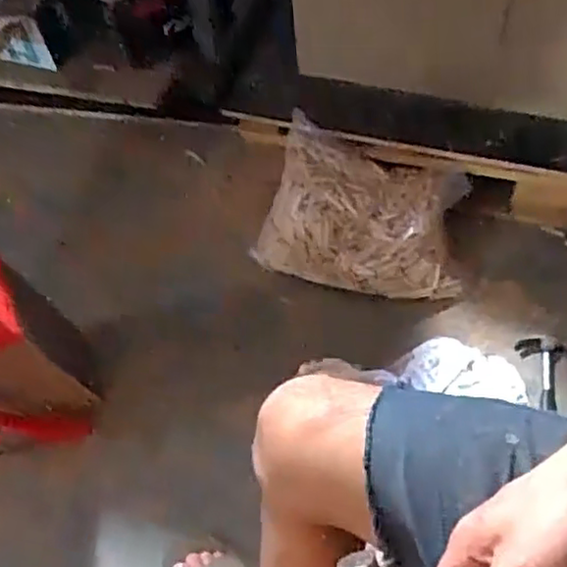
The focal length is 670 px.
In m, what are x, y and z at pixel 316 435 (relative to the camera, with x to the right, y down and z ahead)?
(0.025, 0.116, 0.511)

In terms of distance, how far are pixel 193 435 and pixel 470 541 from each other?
0.736 metres

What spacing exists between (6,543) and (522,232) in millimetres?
928

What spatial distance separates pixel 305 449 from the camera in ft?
1.708

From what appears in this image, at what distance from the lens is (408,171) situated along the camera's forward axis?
3.717ft

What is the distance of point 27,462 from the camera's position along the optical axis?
36.67 inches

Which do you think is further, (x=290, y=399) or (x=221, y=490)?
(x=221, y=490)

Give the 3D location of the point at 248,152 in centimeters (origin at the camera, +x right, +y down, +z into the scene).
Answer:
(-6.3, -23.6, 120.4)

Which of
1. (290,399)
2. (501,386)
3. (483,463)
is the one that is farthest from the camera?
(501,386)

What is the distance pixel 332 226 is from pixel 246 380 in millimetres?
303

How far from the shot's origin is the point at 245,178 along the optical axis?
1.216 meters

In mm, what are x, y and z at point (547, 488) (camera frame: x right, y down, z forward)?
(152, 118, 382)

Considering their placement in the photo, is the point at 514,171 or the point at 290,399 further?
the point at 514,171

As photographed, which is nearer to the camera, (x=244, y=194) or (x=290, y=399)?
(x=290, y=399)

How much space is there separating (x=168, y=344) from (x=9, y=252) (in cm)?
49.7

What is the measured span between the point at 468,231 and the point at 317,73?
17.47 inches

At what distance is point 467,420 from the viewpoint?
0.489 metres

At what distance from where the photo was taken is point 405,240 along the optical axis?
1.073 metres

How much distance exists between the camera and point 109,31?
3.864ft

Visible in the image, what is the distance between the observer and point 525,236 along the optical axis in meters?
1.134

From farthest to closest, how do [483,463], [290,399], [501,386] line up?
[501,386] > [290,399] > [483,463]

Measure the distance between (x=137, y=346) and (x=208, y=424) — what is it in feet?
0.569

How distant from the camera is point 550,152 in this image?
1.157m
